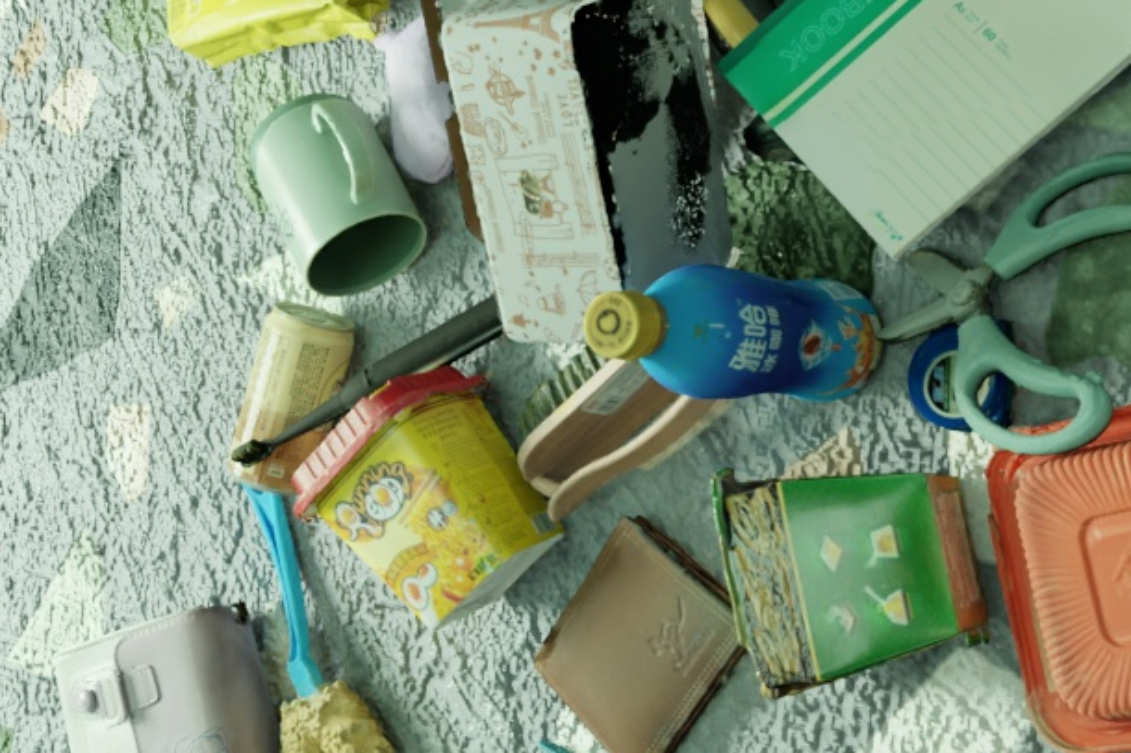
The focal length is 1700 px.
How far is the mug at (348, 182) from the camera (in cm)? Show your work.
Opposite edges: (288, 102), (380, 284)
Real size ≈ 12.6 cm
Size in pixels = √((380 − 288)² + (284 − 102)²) = 204 px
Depth = focal length × real size / size in pixels = 1700 × 12.6 / 204 = 105.0 cm
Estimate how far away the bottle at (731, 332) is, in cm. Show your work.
Opposite edges: (583, 331), (880, 336)
Real size ≈ 14.4 cm
Size in pixels = √((880 − 583)² + (336 − 331)²) = 297 px
Depth = focal length × real size / size in pixels = 1700 × 14.4 / 297 = 82.4 cm
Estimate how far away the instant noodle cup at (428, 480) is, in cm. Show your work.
Opposite edges: (352, 409), (516, 580)
Real size ≈ 14.0 cm
Size in pixels = √((516 − 352)² + (580 − 409)²) = 237 px
Depth = focal length × real size / size in pixels = 1700 × 14.0 / 237 = 100.4 cm
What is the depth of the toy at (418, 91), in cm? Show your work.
Opposite edges: (408, 22), (434, 183)
Real size ≈ 10.1 cm
Size in pixels = √((434 − 408)² + (183 − 22)²) = 163 px
Depth = focal length × real size / size in pixels = 1700 × 10.1 / 163 = 105.3 cm
